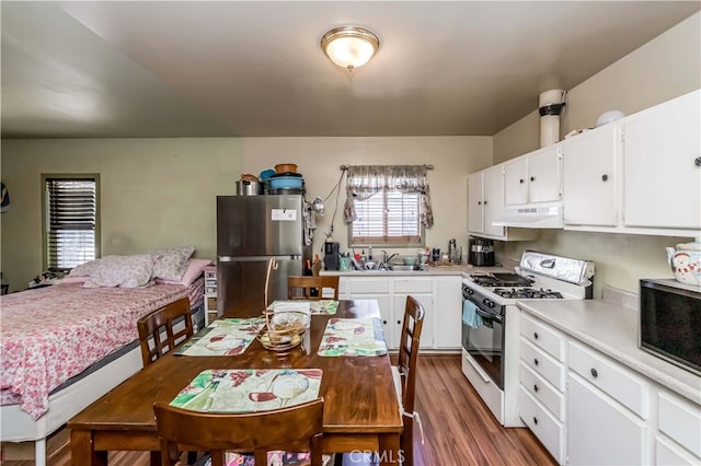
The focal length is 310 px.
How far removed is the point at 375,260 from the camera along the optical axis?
3920 millimetres

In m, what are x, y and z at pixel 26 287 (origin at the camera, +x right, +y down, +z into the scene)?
(-4.14, 0.69, 3.96)

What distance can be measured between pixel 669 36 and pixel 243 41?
240cm

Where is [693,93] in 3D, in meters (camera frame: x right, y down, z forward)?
(1.43, -0.58, 1.29)

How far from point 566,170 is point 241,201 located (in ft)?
9.38

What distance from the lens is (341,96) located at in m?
2.64

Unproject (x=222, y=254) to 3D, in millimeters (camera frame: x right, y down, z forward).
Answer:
(-1350, 226, 3277)

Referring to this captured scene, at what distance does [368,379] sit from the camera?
1.18 m

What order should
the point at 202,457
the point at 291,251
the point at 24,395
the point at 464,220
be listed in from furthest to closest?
the point at 464,220 → the point at 291,251 → the point at 24,395 → the point at 202,457

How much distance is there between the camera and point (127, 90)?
256cm

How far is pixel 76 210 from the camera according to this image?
4.04m

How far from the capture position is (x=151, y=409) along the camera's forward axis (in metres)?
1.00

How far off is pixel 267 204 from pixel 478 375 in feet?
8.39

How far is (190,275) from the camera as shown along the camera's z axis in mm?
3611

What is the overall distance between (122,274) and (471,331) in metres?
3.64

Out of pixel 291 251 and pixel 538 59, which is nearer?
pixel 538 59

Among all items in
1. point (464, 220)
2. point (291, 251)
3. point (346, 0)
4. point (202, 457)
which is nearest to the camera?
point (202, 457)

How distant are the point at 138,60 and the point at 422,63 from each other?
1879mm

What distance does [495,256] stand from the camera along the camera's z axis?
12.4 feet

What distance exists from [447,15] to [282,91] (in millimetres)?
1396

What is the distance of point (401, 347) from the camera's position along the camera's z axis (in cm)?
173

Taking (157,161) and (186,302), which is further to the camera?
(157,161)

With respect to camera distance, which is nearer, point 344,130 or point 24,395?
point 24,395
